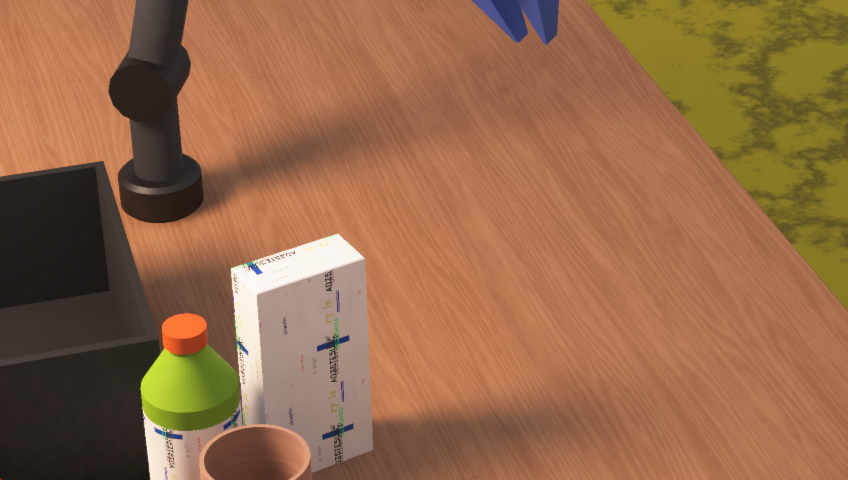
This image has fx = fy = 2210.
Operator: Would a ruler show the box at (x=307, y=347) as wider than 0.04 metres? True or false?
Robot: True.
